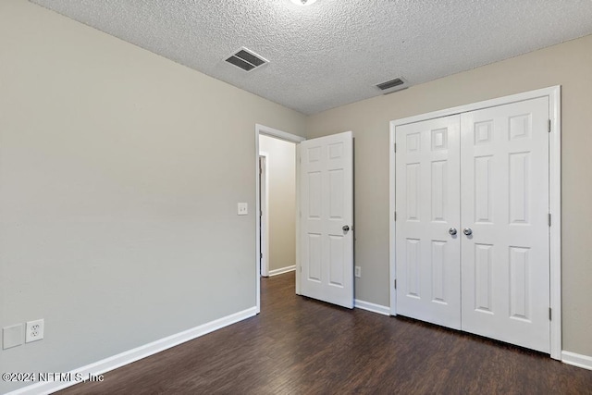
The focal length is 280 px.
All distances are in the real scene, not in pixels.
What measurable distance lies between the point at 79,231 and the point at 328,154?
101 inches

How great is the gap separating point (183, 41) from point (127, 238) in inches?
61.8

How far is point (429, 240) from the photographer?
2.78 metres

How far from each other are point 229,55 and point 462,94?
2142 mm

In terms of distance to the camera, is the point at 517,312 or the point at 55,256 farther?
the point at 517,312

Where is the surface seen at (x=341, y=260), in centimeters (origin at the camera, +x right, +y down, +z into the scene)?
(54, 75, 329)

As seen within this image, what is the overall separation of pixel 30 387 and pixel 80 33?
2305 millimetres

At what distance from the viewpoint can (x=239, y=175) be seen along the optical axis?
2.92m

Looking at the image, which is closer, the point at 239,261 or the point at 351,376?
the point at 351,376

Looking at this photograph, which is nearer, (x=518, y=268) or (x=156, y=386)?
(x=156, y=386)

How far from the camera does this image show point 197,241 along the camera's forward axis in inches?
101

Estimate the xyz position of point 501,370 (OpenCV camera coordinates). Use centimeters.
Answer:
(147, 123, 198)

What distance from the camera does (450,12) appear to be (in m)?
1.80

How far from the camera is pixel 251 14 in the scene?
5.97ft

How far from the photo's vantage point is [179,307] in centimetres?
243

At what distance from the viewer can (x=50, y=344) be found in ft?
5.82

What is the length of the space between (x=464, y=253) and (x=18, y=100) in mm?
3546

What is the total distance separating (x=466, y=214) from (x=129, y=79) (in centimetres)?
309

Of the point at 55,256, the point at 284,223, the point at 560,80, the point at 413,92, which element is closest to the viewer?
the point at 55,256

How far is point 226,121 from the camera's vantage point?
2.83 metres

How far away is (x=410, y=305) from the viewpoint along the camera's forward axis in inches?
114

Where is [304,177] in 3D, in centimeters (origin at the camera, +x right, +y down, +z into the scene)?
(12, -27, 366)

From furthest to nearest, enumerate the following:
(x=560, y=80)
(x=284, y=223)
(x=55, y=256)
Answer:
1. (x=284, y=223)
2. (x=560, y=80)
3. (x=55, y=256)
